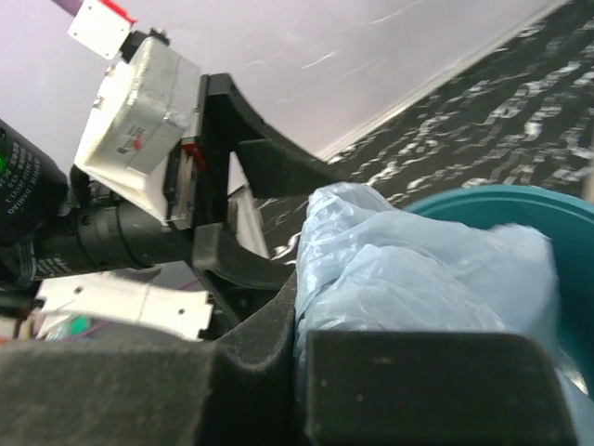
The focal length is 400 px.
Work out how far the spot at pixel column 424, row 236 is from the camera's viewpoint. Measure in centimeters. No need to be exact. 11 cm
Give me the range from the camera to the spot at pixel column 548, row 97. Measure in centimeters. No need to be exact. 57 cm
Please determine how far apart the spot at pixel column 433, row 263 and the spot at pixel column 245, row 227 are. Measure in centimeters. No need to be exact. 72 cm
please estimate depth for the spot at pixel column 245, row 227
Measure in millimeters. 802 mm
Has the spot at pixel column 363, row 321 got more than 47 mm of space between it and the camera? yes
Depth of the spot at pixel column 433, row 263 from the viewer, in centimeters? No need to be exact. 10 cm
